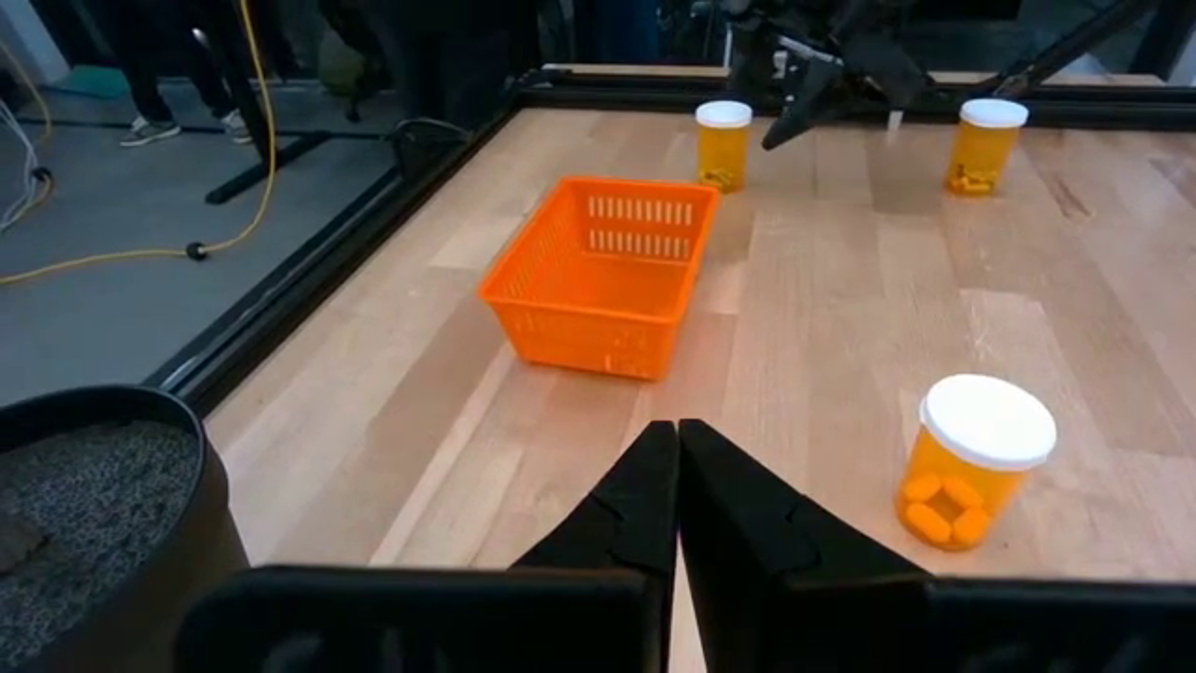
1. Not the length, the width: how wide is the pill bottle near x=985, y=432? Report lengths in inches.
About 1.7 in.
2. What's the real length of the pill bottle near x=985, y=432, longest dimension? Report lengths in inches.
Around 2.9 in, longest side.
3. how far is it the low-walled bright-orange plastic basket near x=587, y=288 to the pill bottle near x=985, y=432
Report lengths in inches.
The distance is about 10.2 in.
4. Compare the low-walled bright-orange plastic basket near x=587, y=288 with the pill bottle near x=985, y=432: which one is closer to the camera?
Going with the pill bottle.
